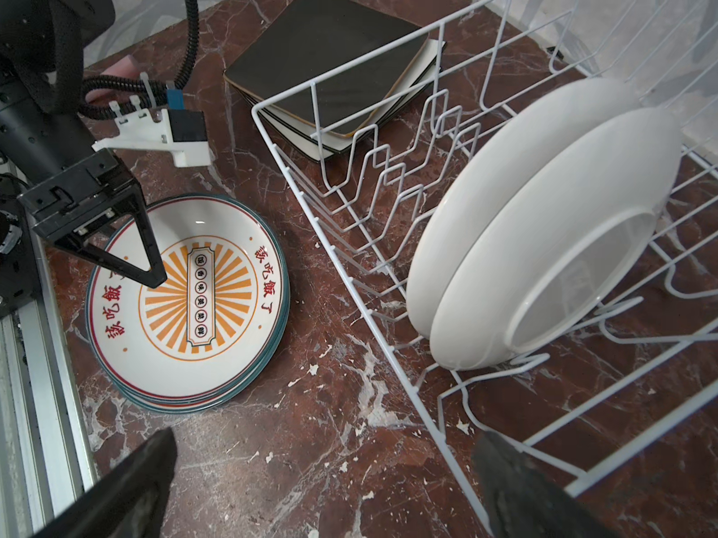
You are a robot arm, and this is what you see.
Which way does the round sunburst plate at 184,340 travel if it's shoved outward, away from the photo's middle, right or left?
left
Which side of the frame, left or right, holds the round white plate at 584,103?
right
